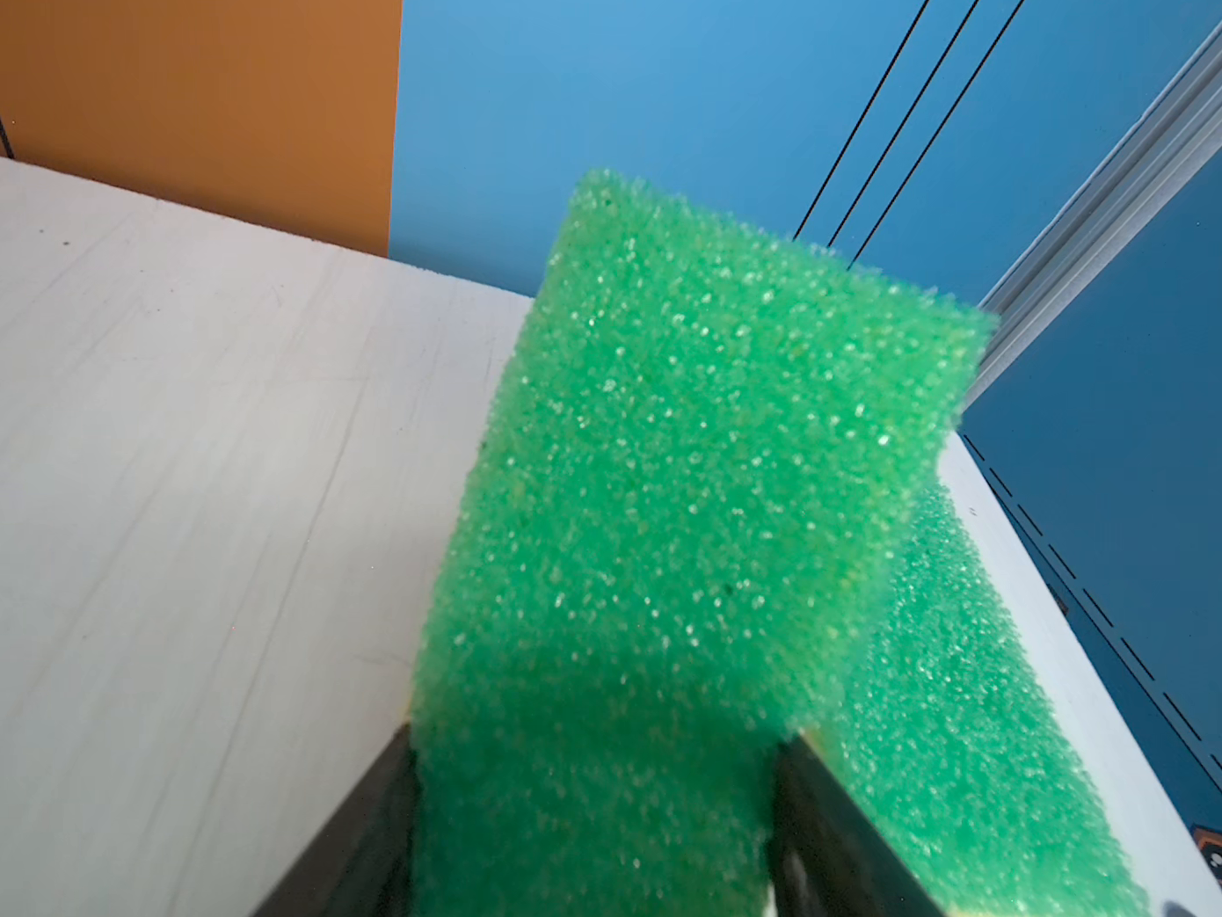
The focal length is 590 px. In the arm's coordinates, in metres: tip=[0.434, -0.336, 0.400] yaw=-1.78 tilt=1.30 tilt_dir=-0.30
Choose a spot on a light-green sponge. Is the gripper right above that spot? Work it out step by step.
Light-green sponge: at (694, 469)
Going straight down, the gripper lands at: (535, 825)
Offset right in the picture ≈ 0.000 m
Offset up in the picture ≈ 0.020 m
Picture right, in the arm's axes = (cos(yaw), sin(yaw)) = (cos(-1.78), sin(-1.78)) = (-0.208, -0.978)
Picture up, in the arm's axes = (-sin(yaw), cos(yaw)) = (0.978, -0.208)
Move = offset right × picture right + offset up × picture up = 0.000 × (-0.208, -0.978) + 0.020 × (0.978, -0.208) = (0.020, -0.004) m
New position = tip + move = (0.434, -0.336) + (0.020, -0.004) = (0.454, -0.340) m
Length of the move = √(0.020² + (-0.004)²) = 0.02040 m
Lined up (within 0.02 m)? 0.02040 ≥ 0.02, so no
